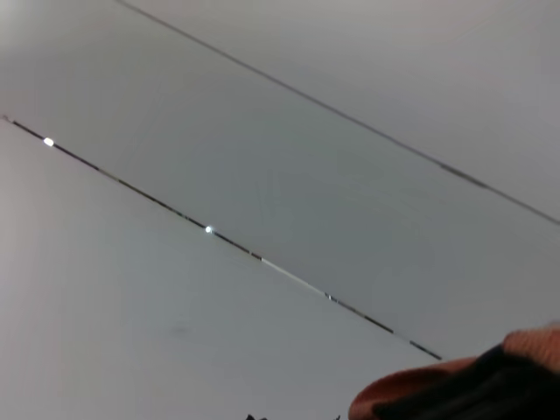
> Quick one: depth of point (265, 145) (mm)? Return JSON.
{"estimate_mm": 728}
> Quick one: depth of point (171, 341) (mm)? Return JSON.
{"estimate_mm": 817}
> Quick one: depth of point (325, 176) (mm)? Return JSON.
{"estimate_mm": 724}
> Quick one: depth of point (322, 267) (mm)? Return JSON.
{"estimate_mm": 853}
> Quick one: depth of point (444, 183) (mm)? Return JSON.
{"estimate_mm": 656}
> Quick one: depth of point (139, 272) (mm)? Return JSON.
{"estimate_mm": 860}
